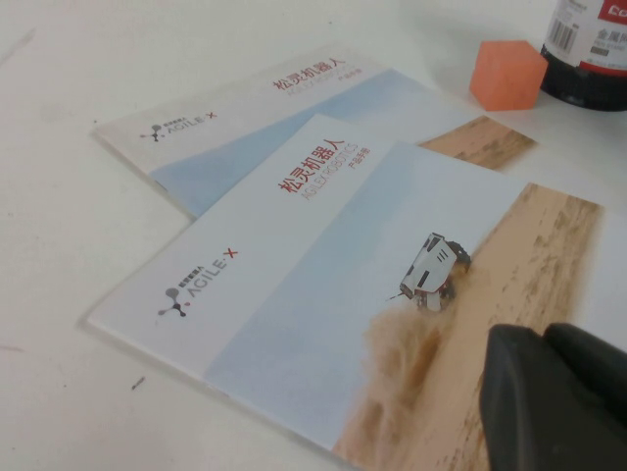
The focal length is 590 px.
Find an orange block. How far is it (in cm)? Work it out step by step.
Position in the image: (510, 69)
Opposite edges: (473, 75), (544, 75)
Size in pixels = 544 - 473 = 71 px
True size ≈ 4.8 cm
Depth = focal length * true size / size in pixels = 590 * 4.8 / 71 = 39.9 cm
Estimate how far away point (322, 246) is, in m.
0.301
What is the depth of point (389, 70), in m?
0.451
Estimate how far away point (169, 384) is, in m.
0.246
